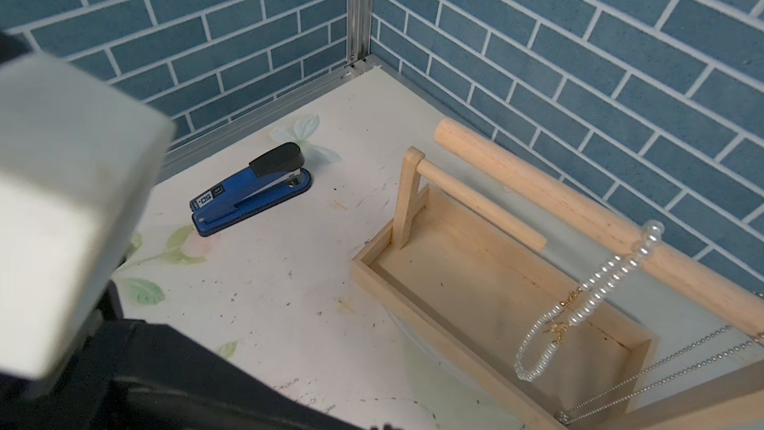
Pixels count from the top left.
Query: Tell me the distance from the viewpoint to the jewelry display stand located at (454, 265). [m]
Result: 0.486m
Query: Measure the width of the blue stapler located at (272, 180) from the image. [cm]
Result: 5.4cm
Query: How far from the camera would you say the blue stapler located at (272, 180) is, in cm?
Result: 49.2cm
